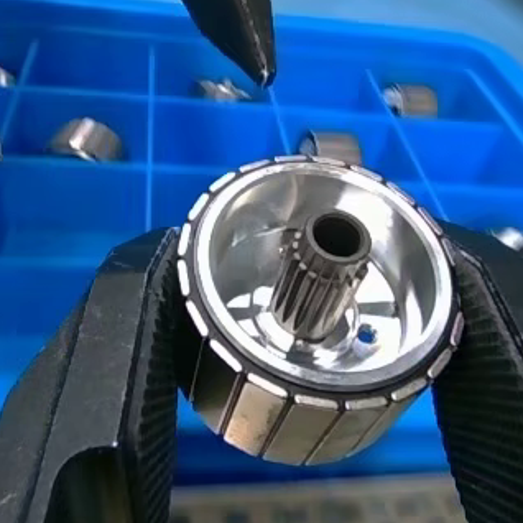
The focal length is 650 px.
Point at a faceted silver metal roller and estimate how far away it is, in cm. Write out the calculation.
Location: (323, 318)
Endpoints: (319, 160), (319, 462)
Size in the image = 462 − 160 = 302 px
Actual size ≈ 4.1 cm
Depth = focal length × actual size ÷ size in the image = 650 × 4.1 ÷ 302 = 8.8 cm
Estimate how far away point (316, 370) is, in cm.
7.5
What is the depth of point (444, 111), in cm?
32.2
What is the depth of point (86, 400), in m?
0.063
